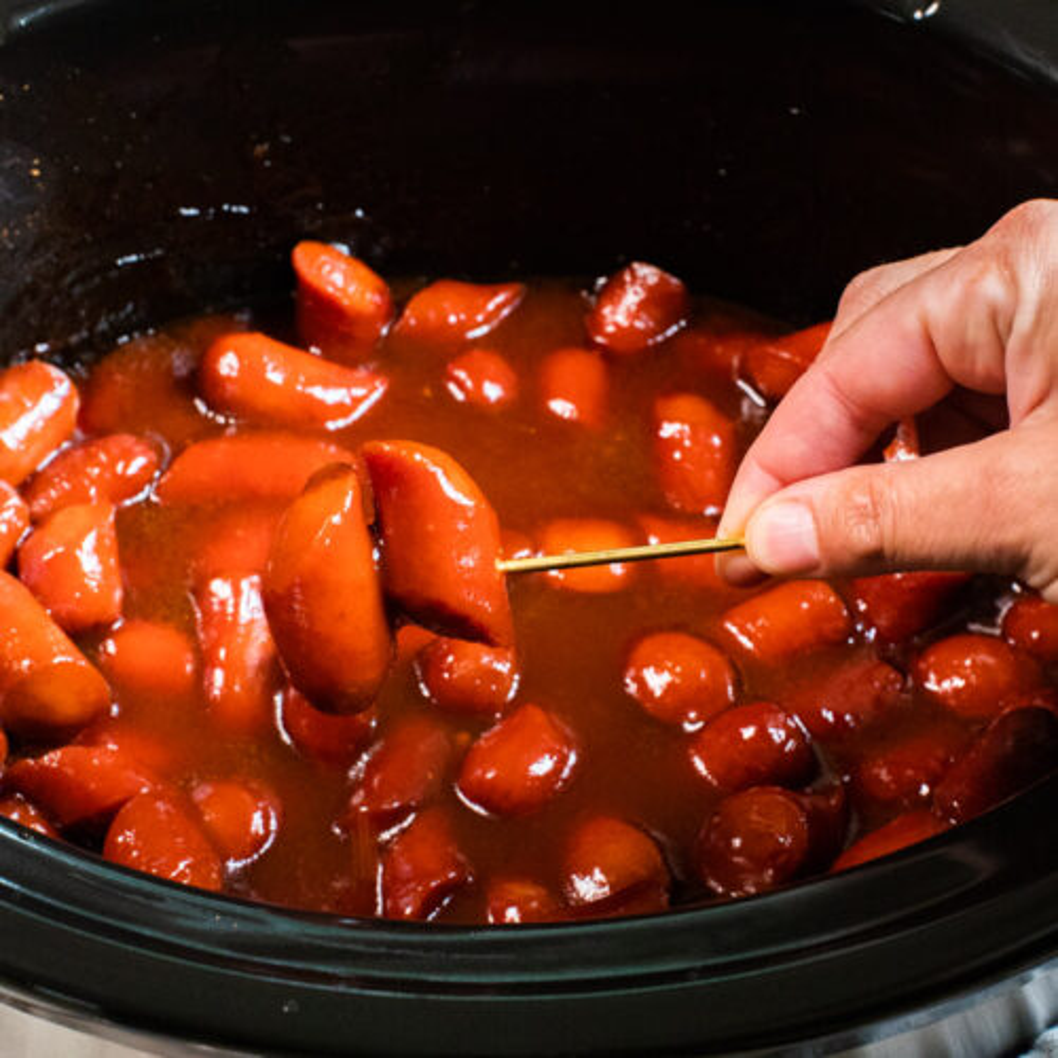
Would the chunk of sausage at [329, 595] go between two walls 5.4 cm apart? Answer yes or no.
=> yes
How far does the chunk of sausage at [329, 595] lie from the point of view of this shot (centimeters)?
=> approx. 45.2 cm
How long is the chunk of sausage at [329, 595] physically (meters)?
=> approx. 0.046 m
